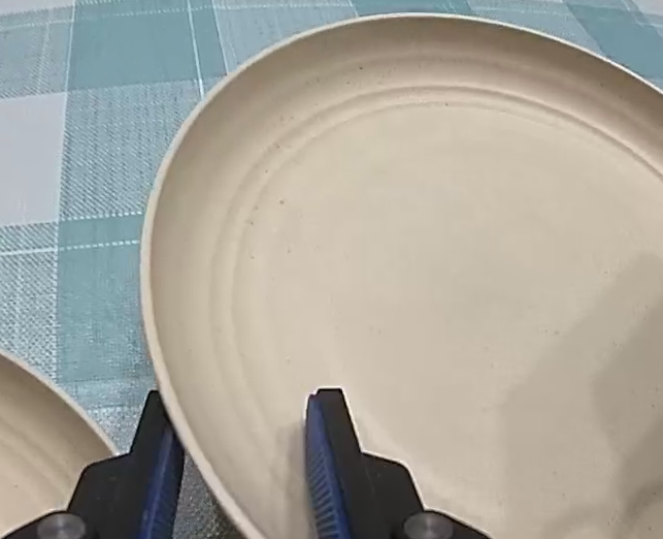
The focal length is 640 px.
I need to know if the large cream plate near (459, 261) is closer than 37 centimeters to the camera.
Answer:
Yes.
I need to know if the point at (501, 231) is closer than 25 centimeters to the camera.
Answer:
Yes.
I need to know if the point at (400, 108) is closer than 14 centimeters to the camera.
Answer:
No.
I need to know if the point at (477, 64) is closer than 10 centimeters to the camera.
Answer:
No.
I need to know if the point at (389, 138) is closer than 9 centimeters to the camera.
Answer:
No.
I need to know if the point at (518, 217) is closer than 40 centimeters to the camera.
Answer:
Yes.
